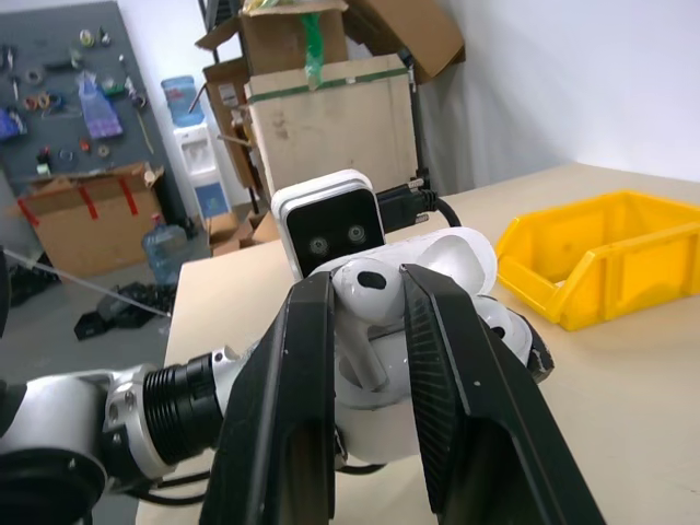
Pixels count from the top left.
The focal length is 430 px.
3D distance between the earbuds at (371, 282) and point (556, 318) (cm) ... 32
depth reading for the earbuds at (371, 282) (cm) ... 10
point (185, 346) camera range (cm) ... 46
